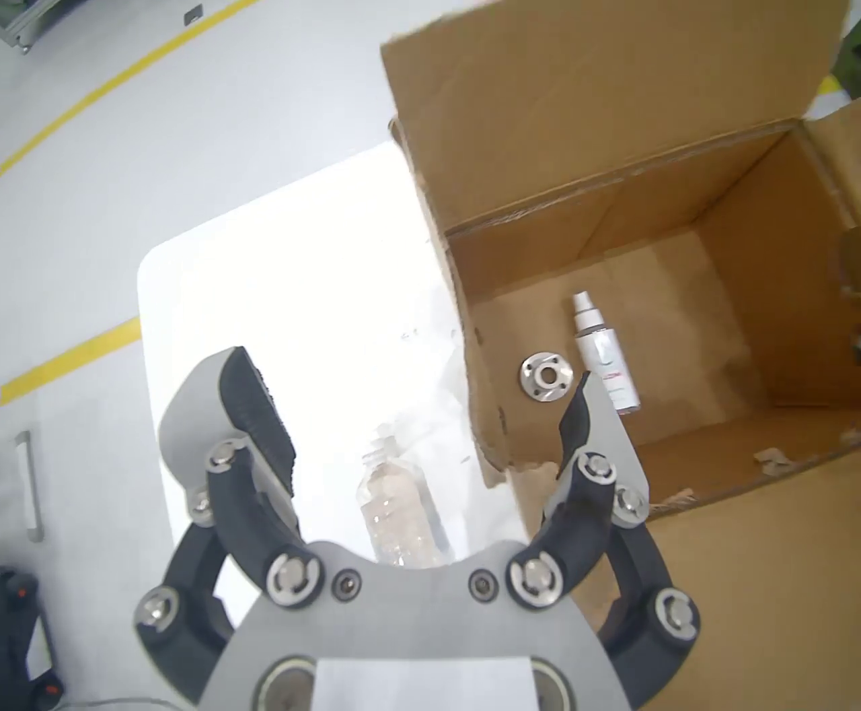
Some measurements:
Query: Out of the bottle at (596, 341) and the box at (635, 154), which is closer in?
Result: The box.
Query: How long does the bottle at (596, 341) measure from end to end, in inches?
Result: About 5.6 inches.
